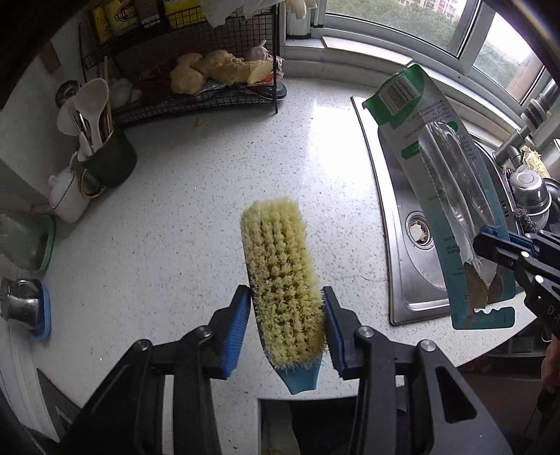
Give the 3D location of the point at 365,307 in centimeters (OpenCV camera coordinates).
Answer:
(9.4, 8.4, 22.5)

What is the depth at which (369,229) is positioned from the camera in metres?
0.26

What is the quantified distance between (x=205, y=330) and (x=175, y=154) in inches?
12.44

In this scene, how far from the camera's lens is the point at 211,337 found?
72 millimetres

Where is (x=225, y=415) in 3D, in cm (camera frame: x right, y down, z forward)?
(-6.9, 21.4, 18.0)

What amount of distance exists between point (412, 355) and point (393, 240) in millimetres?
210

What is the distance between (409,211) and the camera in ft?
0.87

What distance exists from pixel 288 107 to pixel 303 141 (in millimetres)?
90

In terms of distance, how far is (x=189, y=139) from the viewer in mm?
310

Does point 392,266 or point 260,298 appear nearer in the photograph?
point 260,298

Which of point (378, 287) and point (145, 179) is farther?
point (145, 179)

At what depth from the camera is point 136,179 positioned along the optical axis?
0.29 m

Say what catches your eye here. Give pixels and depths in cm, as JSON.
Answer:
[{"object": "scrubbing brush", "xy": [282, 280], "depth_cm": 10.1}, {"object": "bench", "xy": [174, 217], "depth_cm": 26.2}]

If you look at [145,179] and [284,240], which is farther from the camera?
[145,179]

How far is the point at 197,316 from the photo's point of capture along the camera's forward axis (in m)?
0.22

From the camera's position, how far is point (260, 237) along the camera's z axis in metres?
0.11

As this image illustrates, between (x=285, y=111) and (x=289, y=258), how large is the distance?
0.32 metres

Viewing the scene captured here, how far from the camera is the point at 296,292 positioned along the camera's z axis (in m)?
0.10
